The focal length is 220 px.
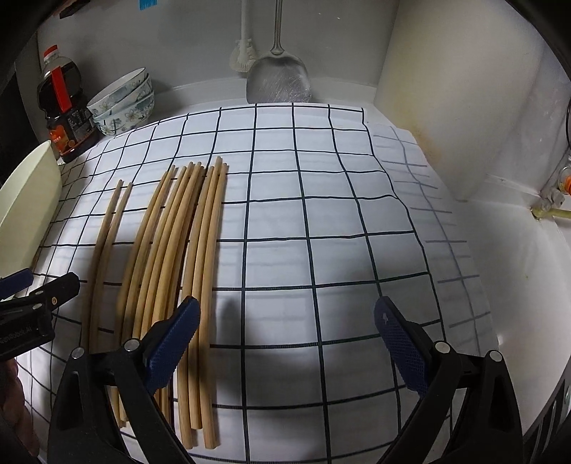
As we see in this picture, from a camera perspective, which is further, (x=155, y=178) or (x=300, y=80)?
(x=300, y=80)

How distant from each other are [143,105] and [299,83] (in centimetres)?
23.9

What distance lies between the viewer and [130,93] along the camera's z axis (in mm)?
200

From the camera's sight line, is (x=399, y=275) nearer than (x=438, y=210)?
Yes

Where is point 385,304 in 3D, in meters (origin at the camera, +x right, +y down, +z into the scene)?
(0.048, 0.029, 0.095)

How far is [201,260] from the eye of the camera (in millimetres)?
148

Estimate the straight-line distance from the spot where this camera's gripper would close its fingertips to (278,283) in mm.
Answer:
21

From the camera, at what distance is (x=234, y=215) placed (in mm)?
176

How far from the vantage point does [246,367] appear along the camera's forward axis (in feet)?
0.38

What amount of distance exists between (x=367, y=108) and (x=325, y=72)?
10.3 centimetres

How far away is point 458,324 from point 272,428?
0.15 meters

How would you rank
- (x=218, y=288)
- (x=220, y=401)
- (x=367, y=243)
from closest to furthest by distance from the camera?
(x=220, y=401) < (x=218, y=288) < (x=367, y=243)

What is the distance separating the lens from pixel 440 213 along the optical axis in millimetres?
190

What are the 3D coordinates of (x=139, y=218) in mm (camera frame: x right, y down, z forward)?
(-137, -23, 171)

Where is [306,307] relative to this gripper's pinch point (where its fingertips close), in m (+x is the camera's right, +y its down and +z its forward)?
(0.012, 0.004, 0.008)

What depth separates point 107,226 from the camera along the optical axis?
0.16m

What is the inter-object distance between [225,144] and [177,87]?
0.22 meters

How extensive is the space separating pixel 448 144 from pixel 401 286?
8.03 inches

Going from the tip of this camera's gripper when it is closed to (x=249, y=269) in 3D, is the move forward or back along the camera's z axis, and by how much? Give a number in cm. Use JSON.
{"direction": "forward", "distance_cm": 2.2}

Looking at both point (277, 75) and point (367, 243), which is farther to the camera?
point (277, 75)

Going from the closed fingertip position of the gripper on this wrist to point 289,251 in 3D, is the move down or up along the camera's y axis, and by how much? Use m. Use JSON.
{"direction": "up", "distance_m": 0.031}

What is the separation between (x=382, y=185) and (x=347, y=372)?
169 mm

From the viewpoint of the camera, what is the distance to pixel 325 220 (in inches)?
6.83

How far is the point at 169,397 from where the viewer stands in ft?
0.32

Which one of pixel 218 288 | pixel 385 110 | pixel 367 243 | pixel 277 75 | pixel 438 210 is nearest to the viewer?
pixel 218 288

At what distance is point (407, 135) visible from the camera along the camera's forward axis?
0.25 m

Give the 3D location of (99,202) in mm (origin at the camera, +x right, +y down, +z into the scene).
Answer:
(-216, -47, 181)
